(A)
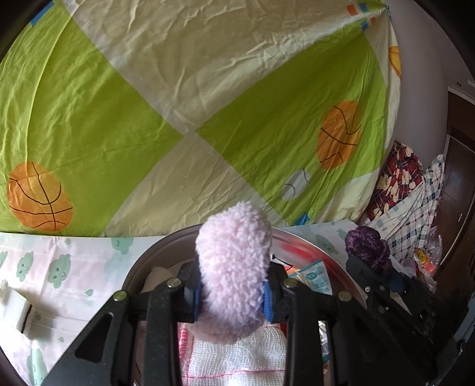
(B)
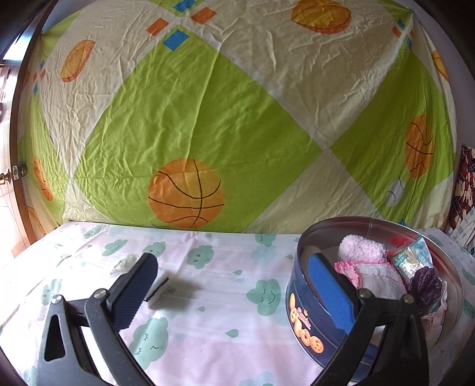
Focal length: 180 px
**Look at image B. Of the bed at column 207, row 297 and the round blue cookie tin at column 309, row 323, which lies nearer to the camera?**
The round blue cookie tin

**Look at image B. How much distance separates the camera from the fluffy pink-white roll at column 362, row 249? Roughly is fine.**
~19cm

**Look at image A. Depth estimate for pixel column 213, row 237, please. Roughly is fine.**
~9cm

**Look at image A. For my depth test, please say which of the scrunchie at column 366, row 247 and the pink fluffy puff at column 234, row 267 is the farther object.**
The scrunchie

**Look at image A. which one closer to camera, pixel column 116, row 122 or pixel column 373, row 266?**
Pixel column 373, row 266

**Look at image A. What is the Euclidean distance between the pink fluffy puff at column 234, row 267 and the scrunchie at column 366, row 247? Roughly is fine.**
~13cm

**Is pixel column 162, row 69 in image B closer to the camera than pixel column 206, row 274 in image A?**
No

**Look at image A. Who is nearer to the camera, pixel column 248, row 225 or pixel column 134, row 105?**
Pixel column 248, row 225

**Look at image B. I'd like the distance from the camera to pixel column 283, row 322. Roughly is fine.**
~17cm

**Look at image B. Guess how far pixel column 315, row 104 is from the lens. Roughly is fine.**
~24cm

